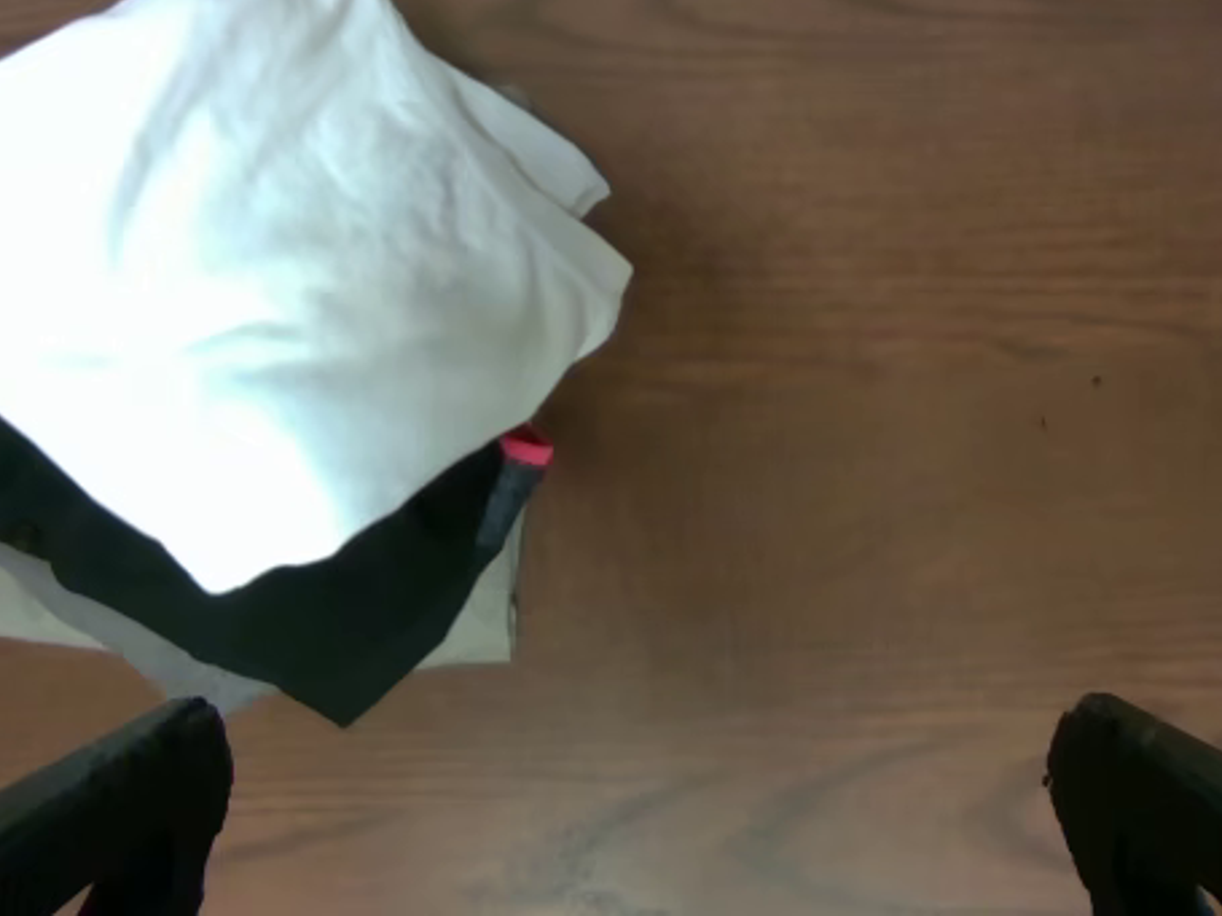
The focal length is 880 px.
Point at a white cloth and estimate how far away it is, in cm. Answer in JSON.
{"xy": [224, 235], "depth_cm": 28.3}
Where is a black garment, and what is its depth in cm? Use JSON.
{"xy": [331, 624], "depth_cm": 31.6}
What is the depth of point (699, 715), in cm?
41.3
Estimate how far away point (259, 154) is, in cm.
29.2
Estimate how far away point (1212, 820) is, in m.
0.071
